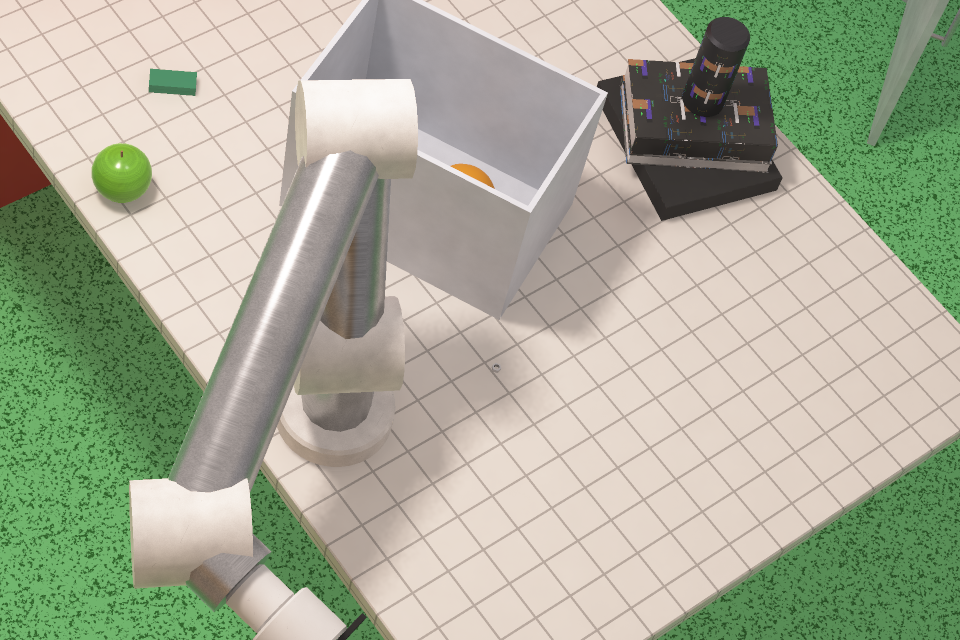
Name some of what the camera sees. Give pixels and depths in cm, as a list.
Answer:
- can [715, 66]: 242.4 cm
- book [691, 132]: 249.2 cm

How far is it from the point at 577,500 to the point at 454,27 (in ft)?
1.846

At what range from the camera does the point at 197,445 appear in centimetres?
192.2

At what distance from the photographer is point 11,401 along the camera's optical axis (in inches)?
117.71

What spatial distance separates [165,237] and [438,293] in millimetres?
328

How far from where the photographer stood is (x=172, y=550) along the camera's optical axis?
1884 mm

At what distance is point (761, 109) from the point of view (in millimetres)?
2529

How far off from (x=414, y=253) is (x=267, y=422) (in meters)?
0.489

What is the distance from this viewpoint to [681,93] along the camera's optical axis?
2523mm

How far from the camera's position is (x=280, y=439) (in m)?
2.273

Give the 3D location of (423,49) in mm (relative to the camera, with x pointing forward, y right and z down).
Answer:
(2411, -67, -320)

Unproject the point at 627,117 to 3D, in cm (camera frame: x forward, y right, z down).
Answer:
(253.1, 18.3, -25.2)

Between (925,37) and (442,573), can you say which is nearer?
(442,573)

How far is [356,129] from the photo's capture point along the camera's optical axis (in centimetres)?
198.9

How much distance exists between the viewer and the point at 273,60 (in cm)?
255.8

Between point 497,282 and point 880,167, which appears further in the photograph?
point 880,167

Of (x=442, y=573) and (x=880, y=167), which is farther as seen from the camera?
(x=880, y=167)

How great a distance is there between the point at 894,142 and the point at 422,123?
4.149ft
